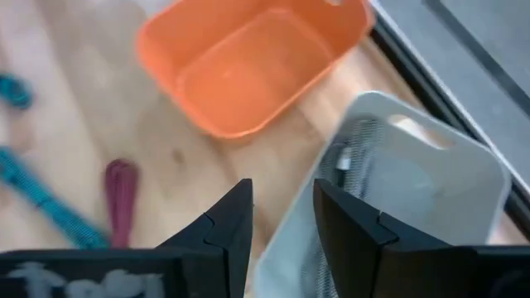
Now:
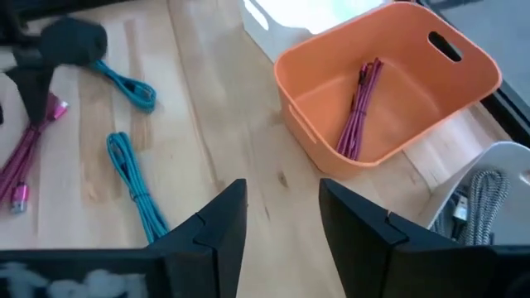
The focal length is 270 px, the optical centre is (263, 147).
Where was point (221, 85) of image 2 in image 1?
[104, 64]
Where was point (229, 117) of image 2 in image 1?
[117, 100]
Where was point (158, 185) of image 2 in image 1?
[50, 185]
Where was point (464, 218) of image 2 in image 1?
[348, 167]
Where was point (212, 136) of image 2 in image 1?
[100, 124]
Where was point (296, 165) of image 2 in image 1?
[190, 140]
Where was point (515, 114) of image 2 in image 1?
[402, 53]
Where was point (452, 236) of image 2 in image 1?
[337, 186]
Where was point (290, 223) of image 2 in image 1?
[189, 200]
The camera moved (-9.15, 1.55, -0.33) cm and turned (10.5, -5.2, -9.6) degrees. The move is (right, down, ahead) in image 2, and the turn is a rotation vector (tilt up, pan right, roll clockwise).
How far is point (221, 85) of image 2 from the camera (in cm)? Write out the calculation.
In image 1: (104, 64)
Lens distortion: small
Corrected for the turn = (104, 64) rotated by (-10.5, 5.2, 9.6) degrees = (152, 97)
Disparity in x = 152 - 221 = -69 px
Pixels from centre = 152 - 263 = -111 px
Depth = (focal length · move right - pixels from centre · move ahead) / disparity = (270 · (-9.15) - (-111) · (-0.33)) / (-69) = (-2470.5 - 36.63) / (-69) = -2507.13 / (-69) = 36.3 cm
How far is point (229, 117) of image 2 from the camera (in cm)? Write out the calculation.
In image 1: (117, 100)
Lens distortion: small
Corrected for the turn = (117, 100) rotated by (-10.5, 5.2, 9.6) degrees = (155, 131)
Disparity in x = 155 - 229 = -74 px
Pixels from centre = 155 - 263 = -108 px
Depth = (focal length · move right - pixels from centre · move ahead) / disparity = (270 · (-9.15) - (-108) · (-0.33)) / (-74) = (-2470.5 - 35.64) / (-74) = -2506.14 / (-74) = 33.9 cm
